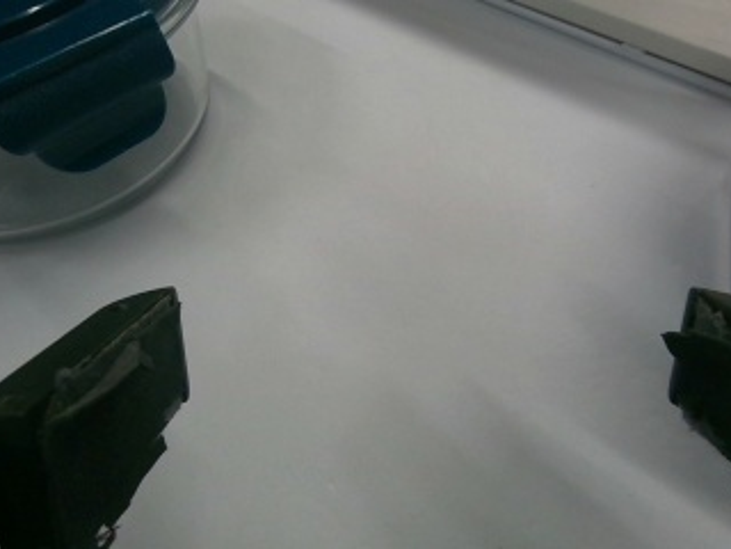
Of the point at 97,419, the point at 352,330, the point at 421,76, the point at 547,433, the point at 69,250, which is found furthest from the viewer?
the point at 421,76

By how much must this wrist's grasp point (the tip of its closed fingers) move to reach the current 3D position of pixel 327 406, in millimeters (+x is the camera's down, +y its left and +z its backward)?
(30, 23, -26)

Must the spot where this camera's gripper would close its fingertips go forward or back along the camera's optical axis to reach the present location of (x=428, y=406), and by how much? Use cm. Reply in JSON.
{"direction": "forward", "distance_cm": 2.4}

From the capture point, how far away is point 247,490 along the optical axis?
12.6cm

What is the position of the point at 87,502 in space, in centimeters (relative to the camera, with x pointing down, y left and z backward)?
(2.9, 3.5, -6.3)

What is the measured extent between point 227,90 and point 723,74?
0.692ft

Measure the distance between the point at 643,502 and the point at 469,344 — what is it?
0.191ft

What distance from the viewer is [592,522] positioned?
11.7 cm

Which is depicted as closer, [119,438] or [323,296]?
[119,438]

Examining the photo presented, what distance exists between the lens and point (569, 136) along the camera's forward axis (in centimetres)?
19.5

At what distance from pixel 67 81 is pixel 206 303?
2.81 inches

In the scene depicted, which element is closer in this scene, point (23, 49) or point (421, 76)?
point (23, 49)

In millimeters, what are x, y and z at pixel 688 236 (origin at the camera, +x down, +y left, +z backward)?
(-13, -110, -164)

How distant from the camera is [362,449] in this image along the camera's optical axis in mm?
130

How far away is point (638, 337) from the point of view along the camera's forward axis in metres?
0.144

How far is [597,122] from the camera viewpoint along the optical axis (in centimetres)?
19.9

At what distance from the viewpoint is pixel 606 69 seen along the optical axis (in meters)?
0.219

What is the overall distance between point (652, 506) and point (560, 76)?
17.6 centimetres

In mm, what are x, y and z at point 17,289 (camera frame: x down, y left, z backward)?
(5, 114, -166)

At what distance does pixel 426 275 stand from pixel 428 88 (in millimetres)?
100

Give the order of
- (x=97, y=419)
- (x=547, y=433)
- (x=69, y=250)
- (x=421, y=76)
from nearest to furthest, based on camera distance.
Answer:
1. (x=97, y=419)
2. (x=547, y=433)
3. (x=69, y=250)
4. (x=421, y=76)

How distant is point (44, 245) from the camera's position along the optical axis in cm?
17.6

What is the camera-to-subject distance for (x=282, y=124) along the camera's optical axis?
0.207 meters

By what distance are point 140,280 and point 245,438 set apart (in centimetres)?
6.7

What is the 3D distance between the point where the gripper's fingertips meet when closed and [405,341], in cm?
3.8

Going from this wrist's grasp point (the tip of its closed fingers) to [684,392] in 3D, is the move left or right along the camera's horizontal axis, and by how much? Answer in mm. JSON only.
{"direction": "right", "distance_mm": 40}

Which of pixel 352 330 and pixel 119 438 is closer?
pixel 119 438
